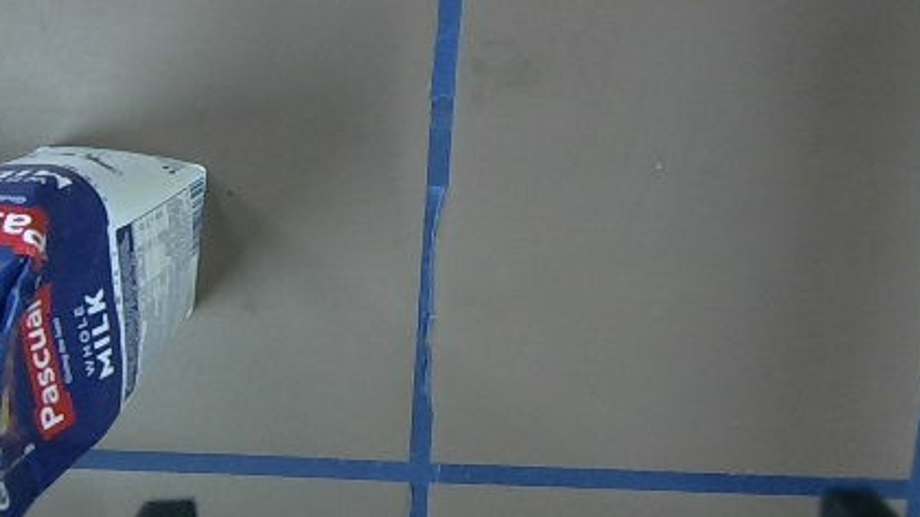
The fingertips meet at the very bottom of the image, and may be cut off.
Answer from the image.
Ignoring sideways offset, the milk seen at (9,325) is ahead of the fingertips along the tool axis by 113 mm.
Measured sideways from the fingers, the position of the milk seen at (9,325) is 124 mm left.
